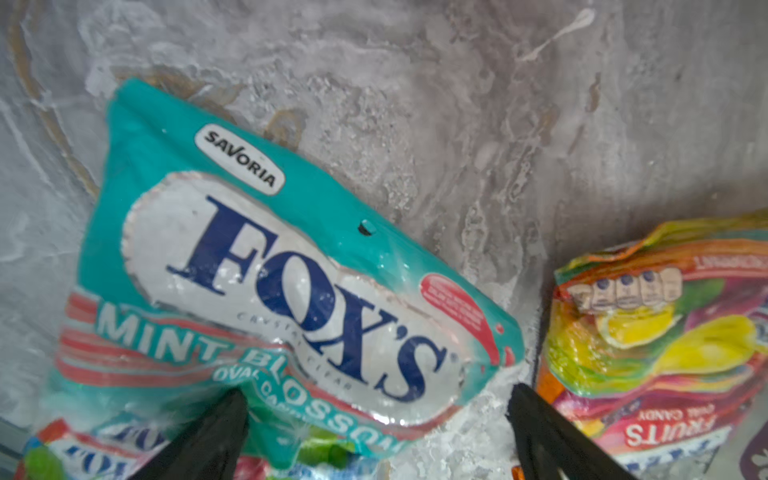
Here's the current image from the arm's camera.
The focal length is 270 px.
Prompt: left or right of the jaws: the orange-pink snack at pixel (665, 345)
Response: right

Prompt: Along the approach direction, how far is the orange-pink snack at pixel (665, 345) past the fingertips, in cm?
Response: 1.8 cm

